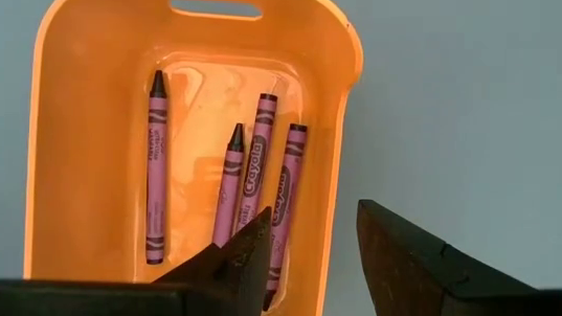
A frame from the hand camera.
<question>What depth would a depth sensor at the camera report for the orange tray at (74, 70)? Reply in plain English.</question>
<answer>Close to 4.6 in.</answer>
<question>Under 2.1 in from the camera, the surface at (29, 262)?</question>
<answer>nope</answer>
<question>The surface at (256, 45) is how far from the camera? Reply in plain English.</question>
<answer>5.9 in.</answer>
